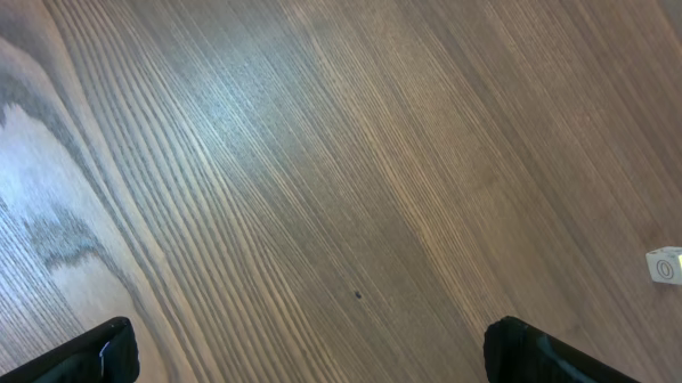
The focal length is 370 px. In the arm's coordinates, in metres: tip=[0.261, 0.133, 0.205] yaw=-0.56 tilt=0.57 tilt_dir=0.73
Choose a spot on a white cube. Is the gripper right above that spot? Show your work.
White cube: pixel (663, 258)
Going straight down, the gripper lands at: (269, 268)
Gap right in the picture ≈ 0.387 m
Gap up in the picture ≈ 0.008 m
Picture right, in the arm's axes = (cos(yaw), sin(yaw)) = (cos(-0.56), sin(-0.56)) = (0.847, -0.531)
Picture up, in the arm's axes = (-sin(yaw), cos(yaw)) = (0.531, 0.847)
Move = gap right × picture right + gap up × picture up = 0.387 × (0.847, -0.531) + 0.008 × (0.531, 0.847) = (0.332, -0.199) m
Goal = tip + move = (0.261, 0.133) + (0.332, -0.199) = (0.593, -0.066) m
Length of the move = √(0.332² + (-0.199)²) = 0.387 m
Lined up (within 0.02 m)? 0.387 ≥ 0.02, so no
